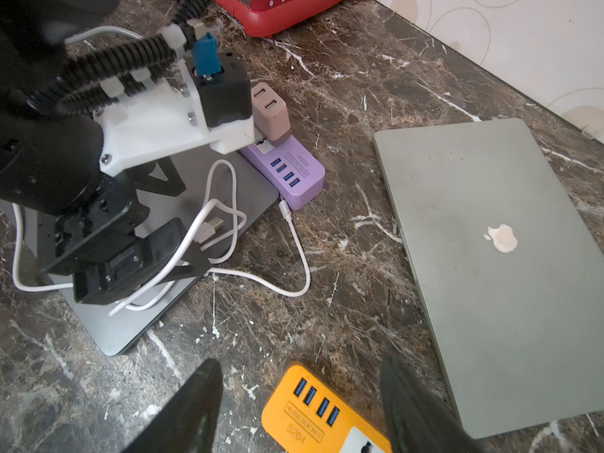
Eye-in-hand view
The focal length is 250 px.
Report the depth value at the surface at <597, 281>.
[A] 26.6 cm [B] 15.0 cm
[A]
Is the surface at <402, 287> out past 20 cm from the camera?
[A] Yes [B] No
[A]
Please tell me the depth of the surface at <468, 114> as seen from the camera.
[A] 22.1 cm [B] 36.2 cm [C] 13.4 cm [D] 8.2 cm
[B]
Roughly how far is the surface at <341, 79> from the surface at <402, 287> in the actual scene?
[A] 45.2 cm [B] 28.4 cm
[B]
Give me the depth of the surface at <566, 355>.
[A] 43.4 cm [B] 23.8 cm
[B]
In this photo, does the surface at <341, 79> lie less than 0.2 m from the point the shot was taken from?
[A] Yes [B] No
[B]
